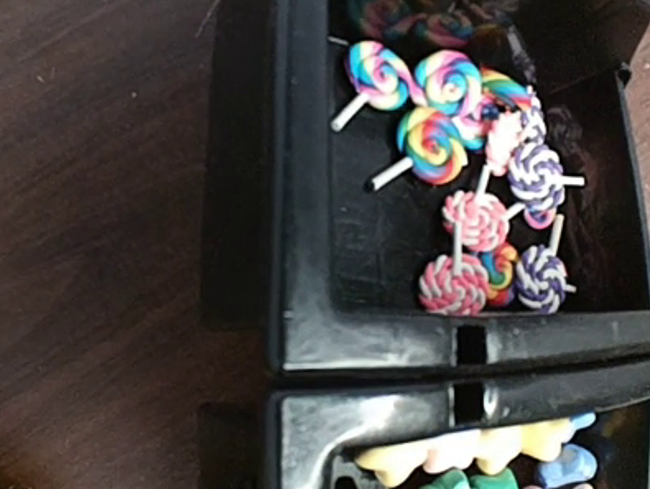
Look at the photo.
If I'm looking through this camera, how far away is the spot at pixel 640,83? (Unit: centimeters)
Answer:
25.9 cm from the camera.
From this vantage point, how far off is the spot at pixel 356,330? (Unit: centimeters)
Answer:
7.9 cm from the camera.
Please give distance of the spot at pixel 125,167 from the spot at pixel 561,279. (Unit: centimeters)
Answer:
Best guess: 17.9 cm.
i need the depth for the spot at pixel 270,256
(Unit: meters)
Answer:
That's 0.077 m.
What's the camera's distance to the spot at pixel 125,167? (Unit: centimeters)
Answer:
It's 21.6 cm away.
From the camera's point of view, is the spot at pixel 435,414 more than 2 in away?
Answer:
Yes.
